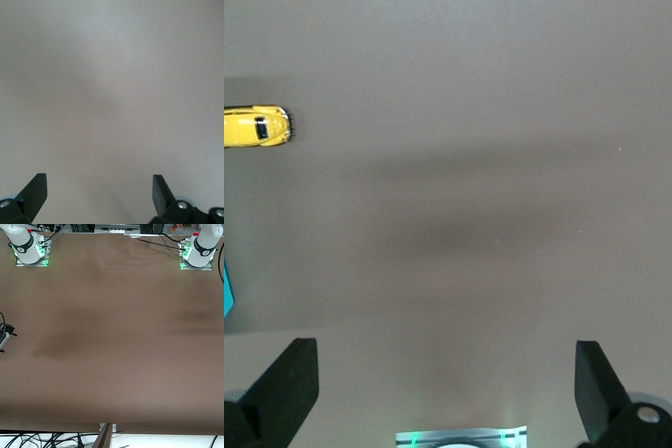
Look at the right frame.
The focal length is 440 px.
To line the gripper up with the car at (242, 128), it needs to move 25.4 cm to the left.
